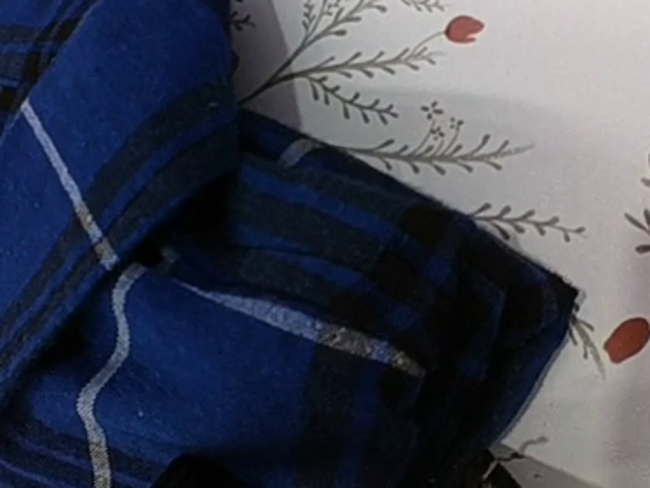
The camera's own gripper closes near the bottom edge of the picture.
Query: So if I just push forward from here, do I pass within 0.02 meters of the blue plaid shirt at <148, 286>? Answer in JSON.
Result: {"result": false}
